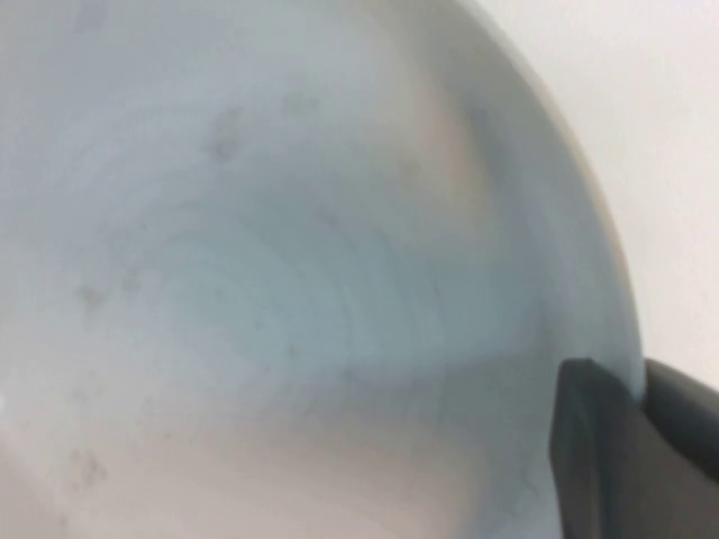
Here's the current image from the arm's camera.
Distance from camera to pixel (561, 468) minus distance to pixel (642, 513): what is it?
Roughly 0.041m farther from the camera.
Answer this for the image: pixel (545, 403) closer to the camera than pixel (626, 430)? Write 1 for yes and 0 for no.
0
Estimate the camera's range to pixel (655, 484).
That's 0.075m.
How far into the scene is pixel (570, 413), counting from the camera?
0.104m or so.
